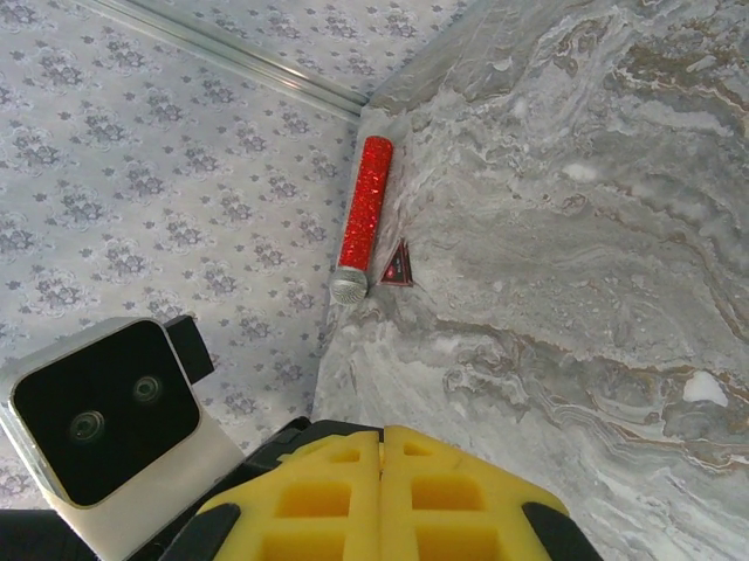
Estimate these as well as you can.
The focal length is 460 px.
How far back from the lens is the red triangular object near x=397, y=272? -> 0.545 m.
